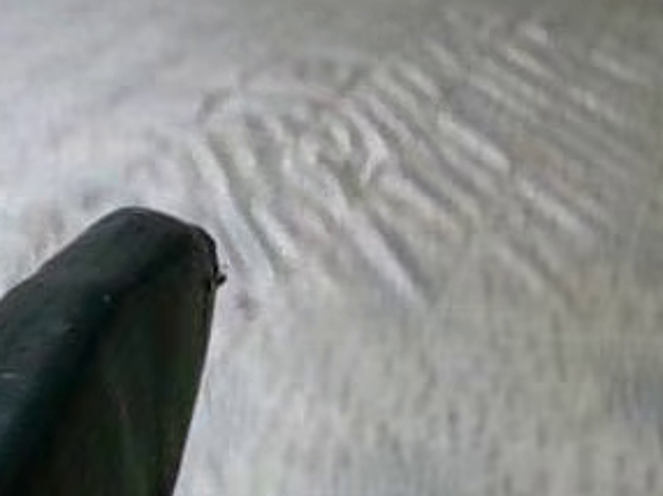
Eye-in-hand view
depth of the surface at (545, 346):
54.4 centimetres
depth to the surface at (49, 114):
87.0 centimetres
depth reading for the surface at (631, 339):
54.1 centimetres
the surface at (566, 5) vs the surface at (402, 156) nearer:
the surface at (402, 156)
spatial distance the surface at (566, 5) to the surface at (631, 339):
62.3 centimetres
